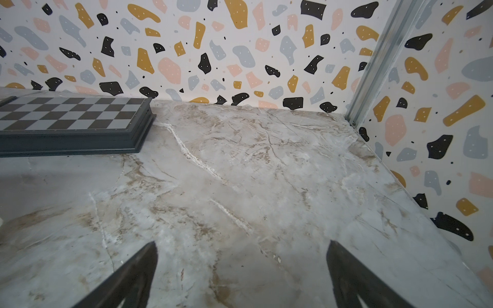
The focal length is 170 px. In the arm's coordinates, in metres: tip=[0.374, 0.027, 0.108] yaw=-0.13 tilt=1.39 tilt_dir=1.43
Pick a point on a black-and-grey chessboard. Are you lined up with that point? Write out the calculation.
Black-and-grey chessboard: pixel (45, 125)
Going straight down, the gripper lands at: (232, 306)
Offset right in the picture: about -0.296 m
Offset up in the picture: about 0.191 m
Picture right, in the arm's axes = (cos(yaw), sin(yaw)) = (cos(-0.13), sin(-0.13)) = (0.992, -0.130)
Picture up, in the arm's axes = (-sin(yaw), cos(yaw)) = (0.130, 0.992)
Move = offset right * picture right + offset up * picture up = -0.296 * (0.992, -0.130) + 0.191 * (0.130, 0.992) = (-0.269, 0.228) m
Goal = tip + move = (0.374, 0.027) + (-0.269, 0.228) = (0.105, 0.255) m
Length of the move = sqrt((-0.269)^2 + 0.228^2) = 0.353 m
Lined up (within 0.02 m)? 0.353 >= 0.02, so no
